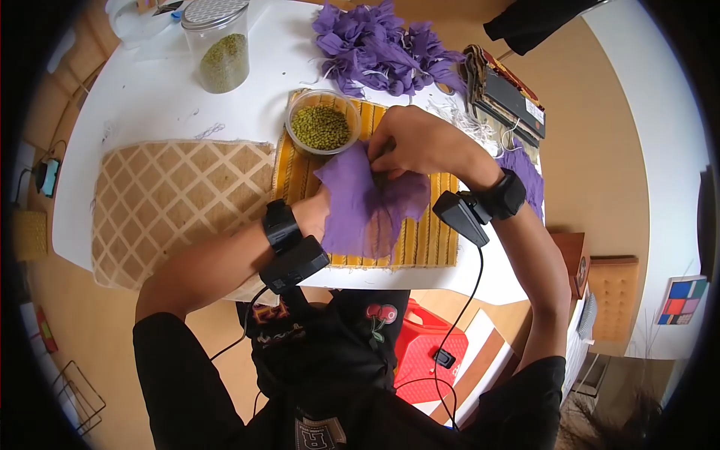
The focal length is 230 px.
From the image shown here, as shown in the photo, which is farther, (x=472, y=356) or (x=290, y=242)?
(x=472, y=356)

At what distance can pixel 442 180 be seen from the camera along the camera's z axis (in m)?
0.283

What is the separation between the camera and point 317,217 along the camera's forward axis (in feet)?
0.793

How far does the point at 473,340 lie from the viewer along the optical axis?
4.140ft

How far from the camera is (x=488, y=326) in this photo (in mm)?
1308

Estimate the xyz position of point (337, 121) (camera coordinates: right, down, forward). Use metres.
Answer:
(-0.034, -0.137, 0.286)

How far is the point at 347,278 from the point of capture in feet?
1.002

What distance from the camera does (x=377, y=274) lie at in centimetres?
32.0

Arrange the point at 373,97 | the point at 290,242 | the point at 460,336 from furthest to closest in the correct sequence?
the point at 460,336 → the point at 373,97 → the point at 290,242

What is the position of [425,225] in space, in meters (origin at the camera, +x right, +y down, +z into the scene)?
(0.096, 0.004, 0.350)

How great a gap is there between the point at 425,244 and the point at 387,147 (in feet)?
0.543

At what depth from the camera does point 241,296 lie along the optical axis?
26.9 cm

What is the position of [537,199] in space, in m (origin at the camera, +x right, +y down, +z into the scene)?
(0.451, -0.060, 0.468)

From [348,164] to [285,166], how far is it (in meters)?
0.089

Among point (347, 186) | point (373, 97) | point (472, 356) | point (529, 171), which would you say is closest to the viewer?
point (347, 186)

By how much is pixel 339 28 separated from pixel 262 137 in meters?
0.221

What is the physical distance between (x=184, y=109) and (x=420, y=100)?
402mm

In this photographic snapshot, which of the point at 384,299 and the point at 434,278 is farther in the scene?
the point at 384,299

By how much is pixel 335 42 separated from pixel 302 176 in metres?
0.216

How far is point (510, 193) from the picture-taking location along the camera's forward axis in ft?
0.550

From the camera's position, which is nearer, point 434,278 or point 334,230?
point 334,230

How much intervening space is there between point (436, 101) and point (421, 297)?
102.8cm

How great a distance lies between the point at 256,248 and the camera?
0.221m
